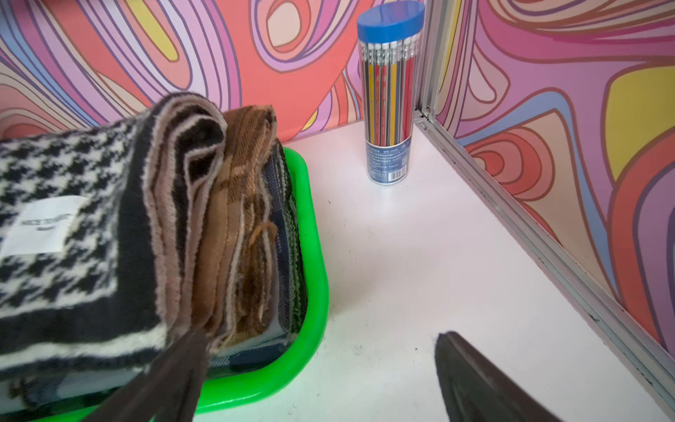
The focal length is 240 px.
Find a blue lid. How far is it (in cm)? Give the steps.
Pixel: (390, 22)
Endpoints: (357, 28), (424, 15)
Apparent size = sqrt((424 - 357)**2 + (28 - 15)**2) = 68 px
Physical size ~ 6.5 cm
Depth = focal length * physical size / apparent size = 240 * 6.5 / 68 = 22.9 cm
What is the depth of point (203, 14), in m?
0.37
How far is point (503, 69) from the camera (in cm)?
33.5
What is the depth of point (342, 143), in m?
0.47
